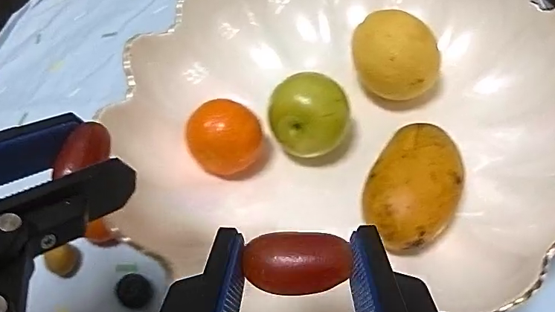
Where along the depth axis is the yellowish fruit near (393, 48), counting from the camera? ~0.256 meters
Quick one: depth of the scalloped white bowl near (530, 122)? ~0.247 meters
In the real world, how wide is the yellowish fruit near (393, 48)? ~0.052 meters
